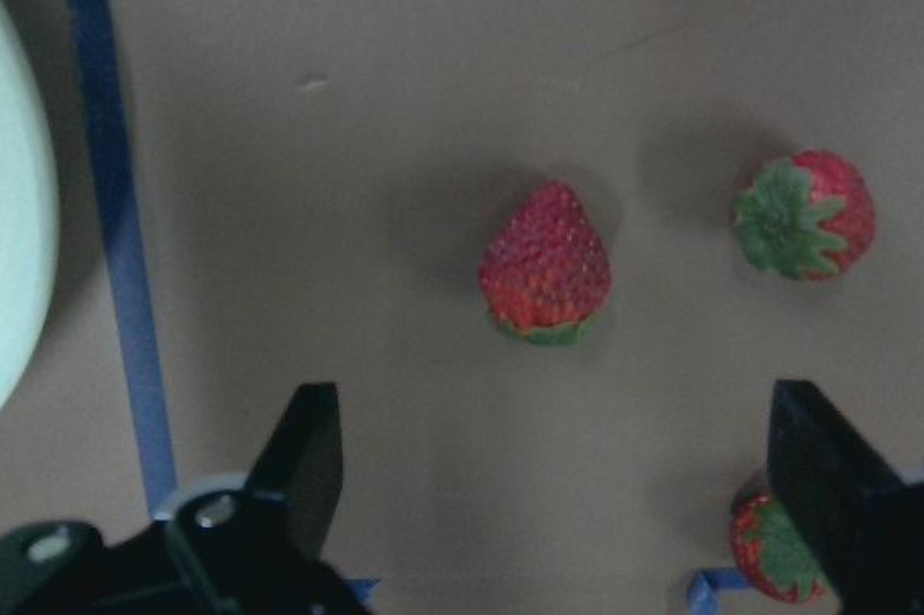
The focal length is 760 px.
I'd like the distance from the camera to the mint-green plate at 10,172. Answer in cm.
Around 17.3 centimetres.

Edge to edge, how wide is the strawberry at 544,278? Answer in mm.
Around 30 millimetres across.

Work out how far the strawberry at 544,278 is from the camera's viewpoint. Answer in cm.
About 17.8 centimetres.

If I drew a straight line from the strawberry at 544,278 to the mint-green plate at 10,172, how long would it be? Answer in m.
It comes to 0.125 metres.

